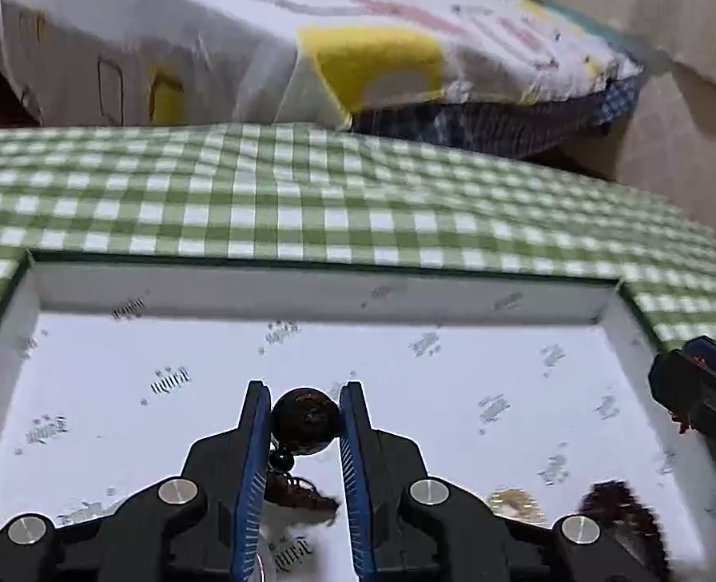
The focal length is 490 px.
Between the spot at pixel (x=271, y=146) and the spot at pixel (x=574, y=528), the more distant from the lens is the spot at pixel (x=271, y=146).
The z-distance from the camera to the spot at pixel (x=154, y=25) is 53.2 cm.
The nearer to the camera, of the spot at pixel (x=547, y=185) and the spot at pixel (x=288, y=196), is the spot at pixel (x=288, y=196).
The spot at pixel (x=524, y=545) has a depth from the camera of 7.1 cm.
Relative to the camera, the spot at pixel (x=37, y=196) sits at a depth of 27.0 cm.
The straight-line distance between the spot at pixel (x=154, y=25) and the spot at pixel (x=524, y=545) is 66.7 cm.
